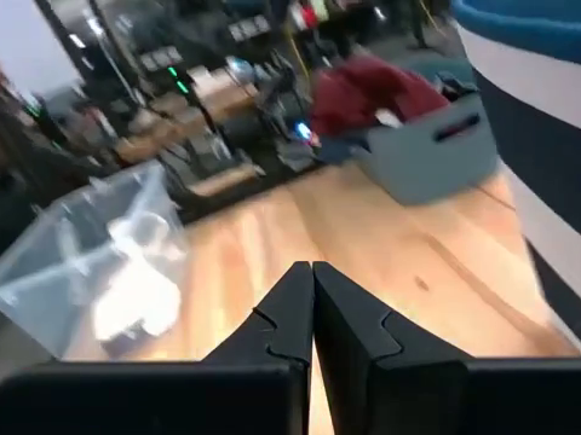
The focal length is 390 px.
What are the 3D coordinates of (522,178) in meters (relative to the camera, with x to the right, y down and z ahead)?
(0.133, -0.023, 0.228)

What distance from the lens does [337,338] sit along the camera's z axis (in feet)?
0.245

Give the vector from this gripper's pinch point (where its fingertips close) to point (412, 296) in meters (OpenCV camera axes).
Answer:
(0.112, 0.061, 0.283)

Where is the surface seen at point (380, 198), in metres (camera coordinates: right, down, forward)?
(0.129, -0.027, 0.569)

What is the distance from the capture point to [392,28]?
4.510m

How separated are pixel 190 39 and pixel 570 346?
1.714 ft

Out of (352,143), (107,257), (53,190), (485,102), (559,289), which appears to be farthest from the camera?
(53,190)

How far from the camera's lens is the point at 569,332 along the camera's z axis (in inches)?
11.15

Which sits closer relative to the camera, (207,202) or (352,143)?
(352,143)

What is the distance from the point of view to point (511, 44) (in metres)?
0.151

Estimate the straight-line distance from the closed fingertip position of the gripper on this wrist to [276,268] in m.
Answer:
0.412

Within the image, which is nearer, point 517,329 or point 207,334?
point 517,329

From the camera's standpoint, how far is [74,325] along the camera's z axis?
0.443m

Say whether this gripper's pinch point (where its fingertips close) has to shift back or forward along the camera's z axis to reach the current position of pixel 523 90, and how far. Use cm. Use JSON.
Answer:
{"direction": "forward", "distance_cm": 5.5}

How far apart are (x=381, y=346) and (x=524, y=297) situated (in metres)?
0.345

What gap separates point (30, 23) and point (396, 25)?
3675 mm

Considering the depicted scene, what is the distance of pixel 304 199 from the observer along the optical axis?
0.654m

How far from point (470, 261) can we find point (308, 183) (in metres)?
0.352

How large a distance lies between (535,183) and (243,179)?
0.612 m

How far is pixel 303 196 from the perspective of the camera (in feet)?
2.181

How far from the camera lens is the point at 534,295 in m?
0.345

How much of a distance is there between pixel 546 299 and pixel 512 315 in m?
0.041

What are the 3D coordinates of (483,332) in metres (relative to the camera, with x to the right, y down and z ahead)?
(0.161, 0.097, 0.332)

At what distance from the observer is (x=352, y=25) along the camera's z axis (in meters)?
4.374

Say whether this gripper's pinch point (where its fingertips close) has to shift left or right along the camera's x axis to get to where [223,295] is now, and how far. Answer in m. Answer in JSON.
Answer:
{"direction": "left", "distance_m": 0.095}

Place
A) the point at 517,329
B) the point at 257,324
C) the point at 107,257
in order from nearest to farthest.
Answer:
the point at 257,324 < the point at 517,329 < the point at 107,257

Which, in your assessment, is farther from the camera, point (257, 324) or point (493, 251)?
point (493, 251)
